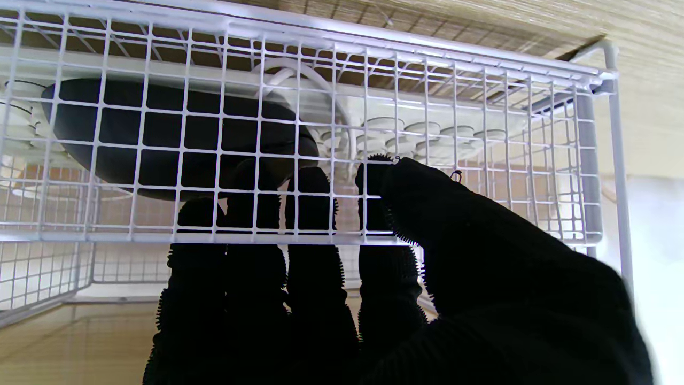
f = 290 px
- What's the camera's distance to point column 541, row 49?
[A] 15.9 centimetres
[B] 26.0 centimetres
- A
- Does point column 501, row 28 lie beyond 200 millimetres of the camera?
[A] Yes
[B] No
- B
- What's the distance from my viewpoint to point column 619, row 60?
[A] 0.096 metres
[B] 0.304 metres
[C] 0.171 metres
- C
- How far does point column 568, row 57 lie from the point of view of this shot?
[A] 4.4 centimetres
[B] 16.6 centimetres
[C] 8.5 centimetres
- B
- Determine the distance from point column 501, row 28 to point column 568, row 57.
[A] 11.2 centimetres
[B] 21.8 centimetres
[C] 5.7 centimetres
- C
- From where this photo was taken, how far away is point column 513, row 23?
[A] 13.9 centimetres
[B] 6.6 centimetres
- A
